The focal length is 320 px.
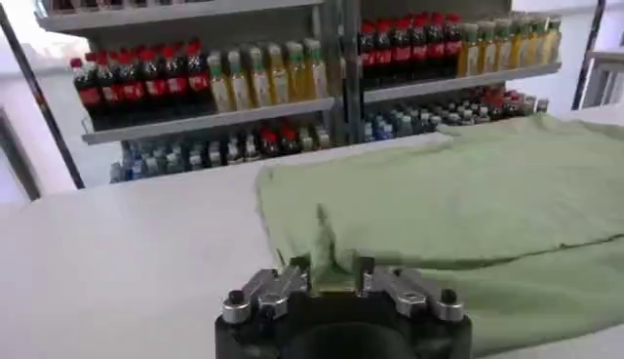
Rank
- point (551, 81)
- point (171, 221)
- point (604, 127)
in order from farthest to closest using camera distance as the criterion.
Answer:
point (551, 81), point (604, 127), point (171, 221)

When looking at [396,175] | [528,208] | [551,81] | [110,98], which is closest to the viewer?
[528,208]

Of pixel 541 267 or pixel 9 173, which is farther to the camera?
pixel 9 173

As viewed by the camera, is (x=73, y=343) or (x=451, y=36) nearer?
(x=73, y=343)

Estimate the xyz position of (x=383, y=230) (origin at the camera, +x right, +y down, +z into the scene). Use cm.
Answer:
(7.1, 4.7, 32.4)

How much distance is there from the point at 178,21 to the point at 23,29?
2.266 ft

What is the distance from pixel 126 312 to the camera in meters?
0.260

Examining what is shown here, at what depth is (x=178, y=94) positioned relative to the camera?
1116 mm

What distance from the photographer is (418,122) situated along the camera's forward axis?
132.7 cm

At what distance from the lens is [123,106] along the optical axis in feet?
3.610

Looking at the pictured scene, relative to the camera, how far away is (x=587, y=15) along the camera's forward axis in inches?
76.67

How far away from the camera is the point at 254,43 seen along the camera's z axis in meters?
1.368

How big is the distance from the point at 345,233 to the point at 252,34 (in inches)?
49.81

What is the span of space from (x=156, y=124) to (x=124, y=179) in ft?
0.836

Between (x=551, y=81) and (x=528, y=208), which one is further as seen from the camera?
(x=551, y=81)

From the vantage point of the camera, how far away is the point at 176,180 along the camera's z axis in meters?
0.485

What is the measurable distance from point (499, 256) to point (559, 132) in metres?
0.364

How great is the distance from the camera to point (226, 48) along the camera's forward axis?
4.450ft

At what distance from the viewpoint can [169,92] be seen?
3.633 ft

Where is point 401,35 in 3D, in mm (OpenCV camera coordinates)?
(332, -558, 1207)

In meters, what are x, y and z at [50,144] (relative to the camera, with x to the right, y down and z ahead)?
(-1.361, -0.201, 1.651)

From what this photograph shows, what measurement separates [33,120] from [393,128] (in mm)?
1753

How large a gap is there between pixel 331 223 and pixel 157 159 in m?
1.044
